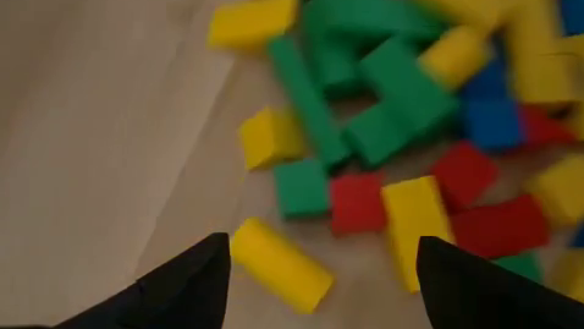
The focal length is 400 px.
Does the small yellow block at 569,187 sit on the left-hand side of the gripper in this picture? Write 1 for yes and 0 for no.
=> 0
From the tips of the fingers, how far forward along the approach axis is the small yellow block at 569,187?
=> Approx. 11.2 cm.
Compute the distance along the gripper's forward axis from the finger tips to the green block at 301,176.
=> Approx. 12.2 cm.
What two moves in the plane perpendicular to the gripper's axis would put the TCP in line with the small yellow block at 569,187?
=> 14.8 cm right, 2.4 cm down.
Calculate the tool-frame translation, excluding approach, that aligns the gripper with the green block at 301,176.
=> 0.3 cm left, 2.1 cm down.
